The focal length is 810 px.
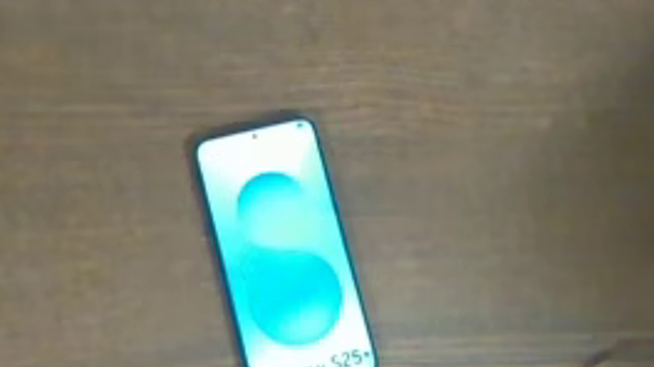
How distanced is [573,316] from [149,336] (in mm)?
264

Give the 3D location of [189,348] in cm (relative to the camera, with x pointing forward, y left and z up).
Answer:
(46.7, 7.9, -9.4)

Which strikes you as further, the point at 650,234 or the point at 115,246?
the point at 650,234

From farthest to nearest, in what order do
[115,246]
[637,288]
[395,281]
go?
[637,288] > [395,281] > [115,246]

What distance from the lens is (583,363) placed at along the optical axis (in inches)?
20.37

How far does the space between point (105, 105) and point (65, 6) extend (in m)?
0.07

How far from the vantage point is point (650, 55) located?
1.855 ft

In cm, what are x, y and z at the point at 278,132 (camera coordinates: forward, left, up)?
(48.8, 3.0, 3.1)

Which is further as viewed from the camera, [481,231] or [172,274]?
[481,231]

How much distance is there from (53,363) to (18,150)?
0.404 feet

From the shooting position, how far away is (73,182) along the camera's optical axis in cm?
46.7

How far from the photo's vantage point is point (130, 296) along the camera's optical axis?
465mm

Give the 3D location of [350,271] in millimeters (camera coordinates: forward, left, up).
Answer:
(488, -14, -52)

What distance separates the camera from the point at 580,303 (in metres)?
0.52

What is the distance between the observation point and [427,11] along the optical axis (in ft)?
1.75

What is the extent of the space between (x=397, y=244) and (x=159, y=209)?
0.15 meters

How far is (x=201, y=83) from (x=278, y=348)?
16.6 centimetres

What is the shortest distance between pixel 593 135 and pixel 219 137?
0.25 meters

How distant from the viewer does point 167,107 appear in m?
0.49

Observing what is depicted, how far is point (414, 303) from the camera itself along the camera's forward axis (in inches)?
19.68

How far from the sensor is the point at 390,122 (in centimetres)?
51.5

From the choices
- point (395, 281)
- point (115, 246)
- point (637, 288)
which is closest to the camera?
point (115, 246)

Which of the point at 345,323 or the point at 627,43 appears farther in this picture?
the point at 627,43
